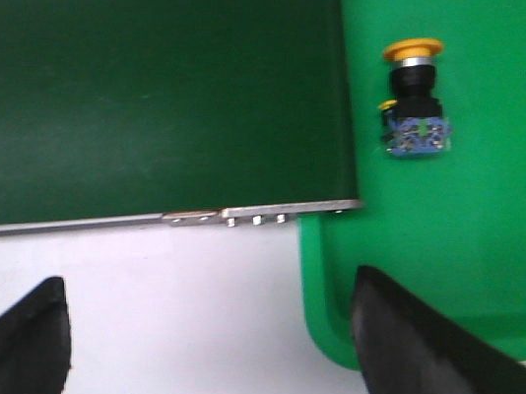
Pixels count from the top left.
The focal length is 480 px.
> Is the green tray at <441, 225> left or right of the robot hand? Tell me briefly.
The answer is right.
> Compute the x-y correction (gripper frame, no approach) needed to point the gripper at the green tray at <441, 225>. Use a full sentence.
The gripper should go 0.155 m to the right and 0.077 m down.
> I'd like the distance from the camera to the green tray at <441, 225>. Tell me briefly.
0.334 m, roughly.
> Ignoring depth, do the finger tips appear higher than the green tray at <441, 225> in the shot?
No.
